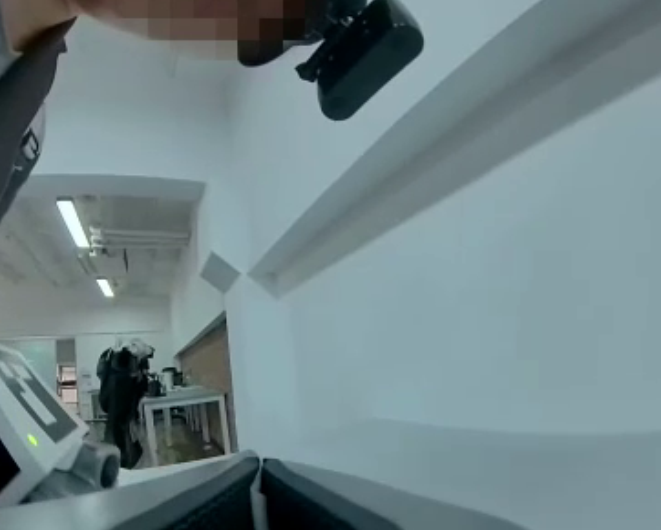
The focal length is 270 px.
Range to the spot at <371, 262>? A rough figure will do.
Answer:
It's roughly 0.97 m from the lens.
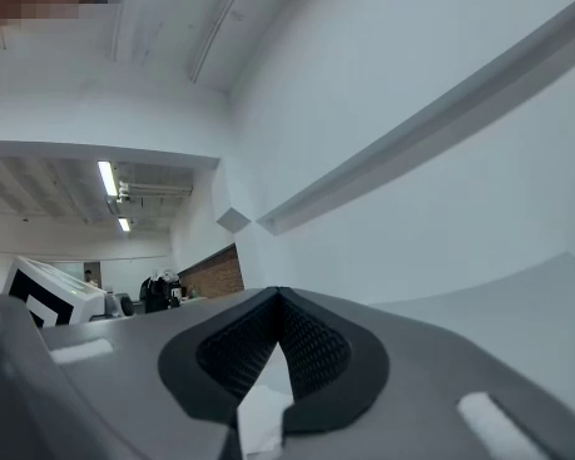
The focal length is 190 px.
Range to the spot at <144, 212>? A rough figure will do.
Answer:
It's roughly 4.07 m from the lens.
